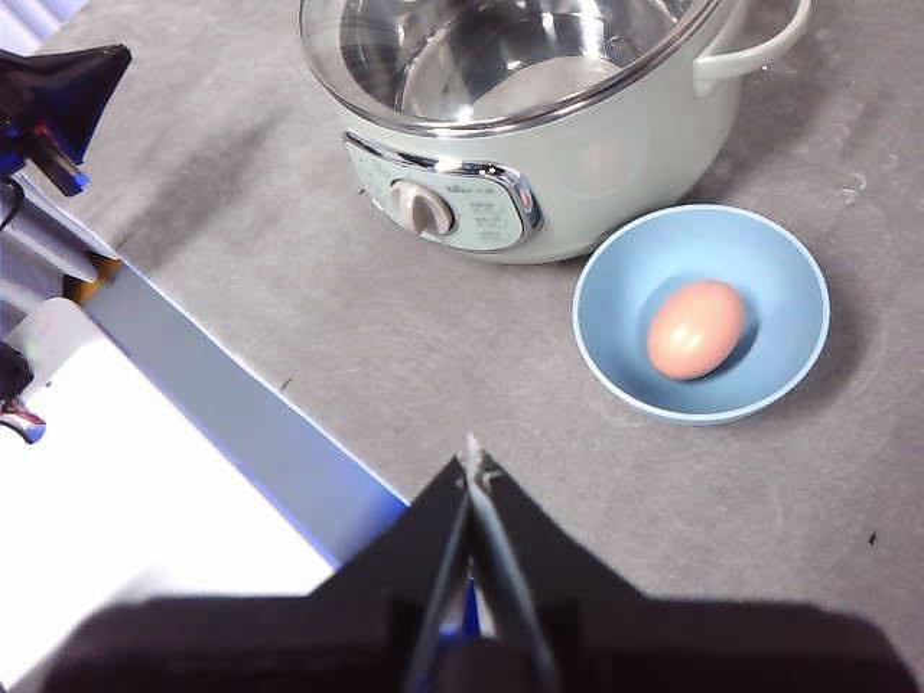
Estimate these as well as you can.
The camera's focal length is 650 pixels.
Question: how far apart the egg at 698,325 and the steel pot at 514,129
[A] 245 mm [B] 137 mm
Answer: [B]

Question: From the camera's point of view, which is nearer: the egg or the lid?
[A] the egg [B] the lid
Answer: [A]

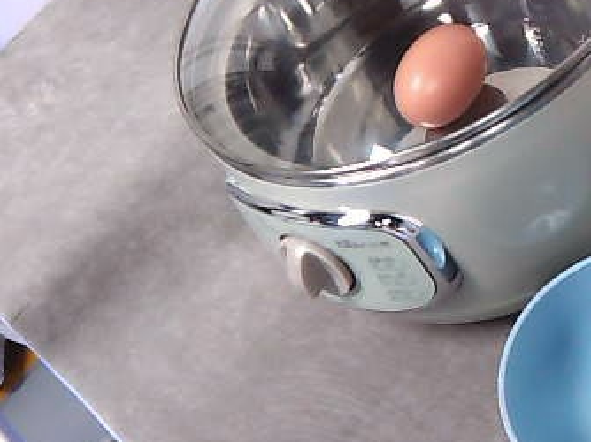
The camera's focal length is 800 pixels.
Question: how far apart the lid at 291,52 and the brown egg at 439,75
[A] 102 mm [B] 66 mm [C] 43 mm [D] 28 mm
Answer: [A]

